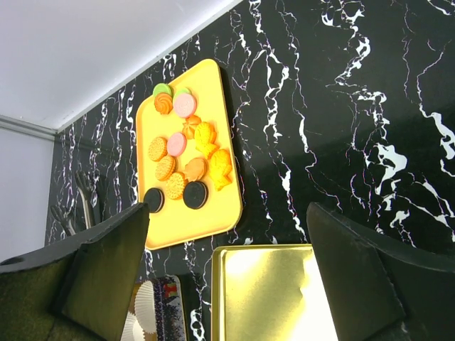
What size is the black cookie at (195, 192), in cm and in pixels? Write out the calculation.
Real size ≈ 4.4 cm
Edge pixels: (195, 181), (195, 209)
Apparent size = 209 - 181 = 28 px
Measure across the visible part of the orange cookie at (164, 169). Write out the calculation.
Real size ≈ 4.7 cm
Edge pixels: (159, 180), (171, 156)
Apparent size = √((171 - 159)² + (180 - 156)²) = 27 px
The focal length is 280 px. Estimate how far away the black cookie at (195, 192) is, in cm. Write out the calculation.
Depth = focal length × real size / apparent size = 280 × 4.4 / 28 = 44.0 cm
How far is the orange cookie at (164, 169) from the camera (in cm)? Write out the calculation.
Depth = focal length × real size / apparent size = 280 × 4.7 / 27 = 48.7 cm
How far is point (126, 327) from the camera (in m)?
0.445
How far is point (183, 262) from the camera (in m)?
0.450
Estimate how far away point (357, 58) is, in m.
0.350
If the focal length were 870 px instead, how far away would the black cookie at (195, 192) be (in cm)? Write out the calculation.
Depth = focal length × real size / apparent size = 870 × 4.4 / 28 = 136.7 cm
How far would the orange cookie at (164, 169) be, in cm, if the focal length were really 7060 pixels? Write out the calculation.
Depth = focal length × real size / apparent size = 7060 × 4.7 / 27 = 1229.0 cm
